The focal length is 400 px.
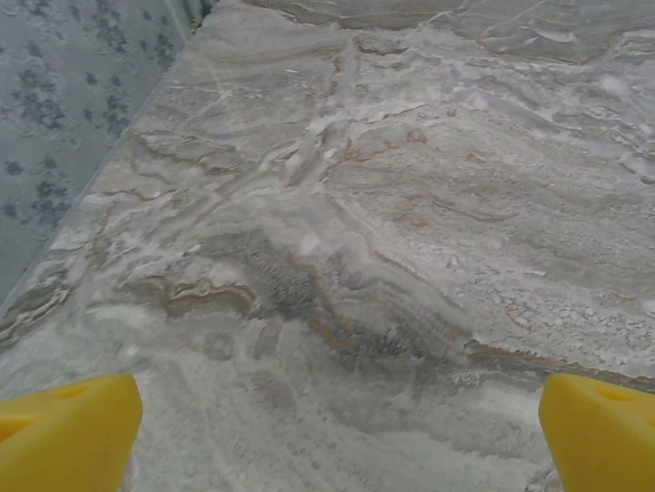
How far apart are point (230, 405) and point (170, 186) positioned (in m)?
0.17

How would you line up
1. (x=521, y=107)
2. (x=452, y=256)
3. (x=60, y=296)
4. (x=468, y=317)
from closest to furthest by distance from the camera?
(x=468, y=317)
(x=452, y=256)
(x=60, y=296)
(x=521, y=107)

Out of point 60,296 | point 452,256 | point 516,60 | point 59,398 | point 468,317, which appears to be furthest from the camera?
point 516,60

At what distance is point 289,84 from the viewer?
0.34 m

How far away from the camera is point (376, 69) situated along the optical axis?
328 millimetres

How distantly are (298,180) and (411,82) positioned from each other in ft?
0.41

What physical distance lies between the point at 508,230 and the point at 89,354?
0.24 m

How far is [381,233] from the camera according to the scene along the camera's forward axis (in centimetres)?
23.6

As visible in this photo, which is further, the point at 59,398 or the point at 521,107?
the point at 521,107

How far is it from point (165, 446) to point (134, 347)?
58 mm

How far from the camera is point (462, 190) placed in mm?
245

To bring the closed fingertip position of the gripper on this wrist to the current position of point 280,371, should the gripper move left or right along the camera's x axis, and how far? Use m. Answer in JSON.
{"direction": "left", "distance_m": 0.027}

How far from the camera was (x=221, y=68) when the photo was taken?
36.6cm

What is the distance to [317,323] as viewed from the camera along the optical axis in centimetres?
21.0

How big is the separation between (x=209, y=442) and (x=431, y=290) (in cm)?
13.1

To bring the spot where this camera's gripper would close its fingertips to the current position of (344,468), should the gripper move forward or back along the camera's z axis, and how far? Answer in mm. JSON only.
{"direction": "forward", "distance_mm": 77}

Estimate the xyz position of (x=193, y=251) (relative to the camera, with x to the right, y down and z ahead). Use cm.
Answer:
(-8.6, 0.3, 25.0)

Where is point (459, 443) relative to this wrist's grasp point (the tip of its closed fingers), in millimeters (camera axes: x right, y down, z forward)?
(52, 48, 76)

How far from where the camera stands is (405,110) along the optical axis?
0.29 m

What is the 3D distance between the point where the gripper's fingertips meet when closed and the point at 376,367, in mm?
104

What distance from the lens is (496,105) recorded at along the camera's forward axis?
28.2cm

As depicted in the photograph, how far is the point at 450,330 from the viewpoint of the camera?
19.7cm

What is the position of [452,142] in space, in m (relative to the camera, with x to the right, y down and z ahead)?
(0.080, -0.069, 0.268)

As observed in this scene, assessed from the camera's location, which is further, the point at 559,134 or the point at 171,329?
the point at 559,134

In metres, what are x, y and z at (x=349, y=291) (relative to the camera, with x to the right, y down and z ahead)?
(0.009, 0.024, 0.217)

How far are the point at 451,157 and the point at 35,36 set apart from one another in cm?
34.0

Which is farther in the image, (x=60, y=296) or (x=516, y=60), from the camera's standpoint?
(x=516, y=60)
